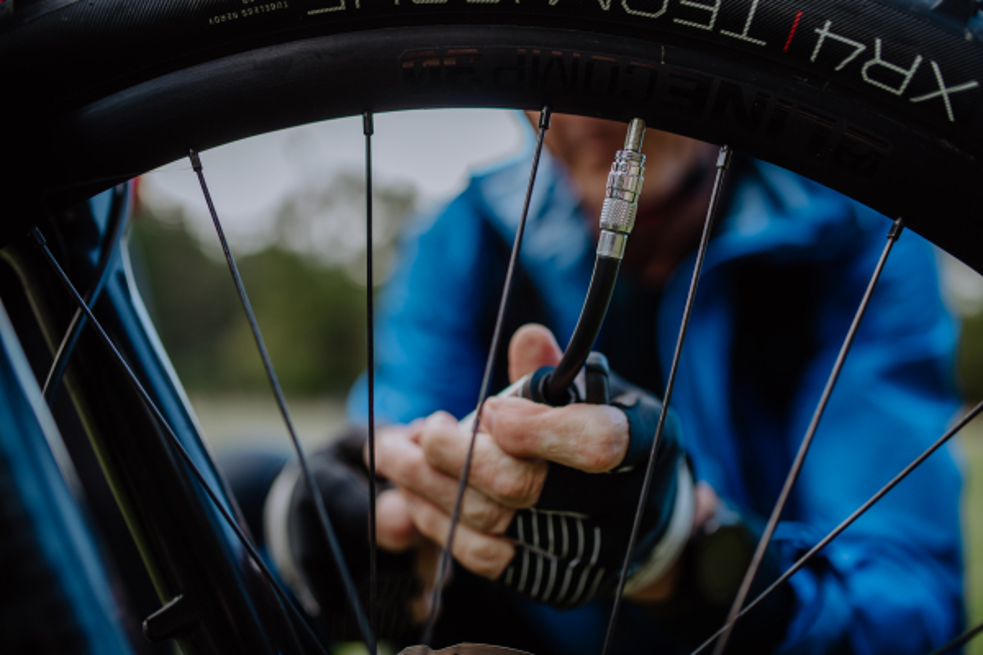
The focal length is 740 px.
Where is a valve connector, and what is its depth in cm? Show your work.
Pixel: (625, 189)
Opposite edges: (610, 256), (638, 118)
Size in pixels = √((638 − 610)² + (256 − 118)²) = 141 px
True size ≈ 5.7 cm
Distance = focal length × true size / size in pixels = 740 × 5.7 / 141 = 29.9 cm
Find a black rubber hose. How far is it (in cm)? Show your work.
Pixel: (584, 331)
Opposite edges: (552, 405), (613, 257)
Size in pixels = √((613 − 552)² + (405 − 257)²) = 160 px
True size ≈ 6.7 cm
Distance = focal length × true size / size in pixels = 740 × 6.7 / 160 = 31.0 cm
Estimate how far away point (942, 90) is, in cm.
27.0
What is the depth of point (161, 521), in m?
0.354
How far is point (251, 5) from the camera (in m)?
0.293
